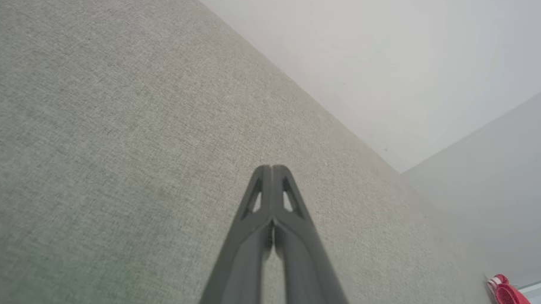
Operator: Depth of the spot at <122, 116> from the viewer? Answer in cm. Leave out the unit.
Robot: 19.2
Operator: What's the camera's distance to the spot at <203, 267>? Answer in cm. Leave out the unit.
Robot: 17.7
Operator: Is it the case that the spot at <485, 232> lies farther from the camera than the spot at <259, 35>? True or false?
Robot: true
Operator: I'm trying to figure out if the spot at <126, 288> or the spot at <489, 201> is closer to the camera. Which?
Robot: spot at <126, 288>
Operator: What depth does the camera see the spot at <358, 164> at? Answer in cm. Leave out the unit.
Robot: 39.2
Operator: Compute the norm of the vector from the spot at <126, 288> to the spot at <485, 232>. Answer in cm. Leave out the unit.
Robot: 109.4
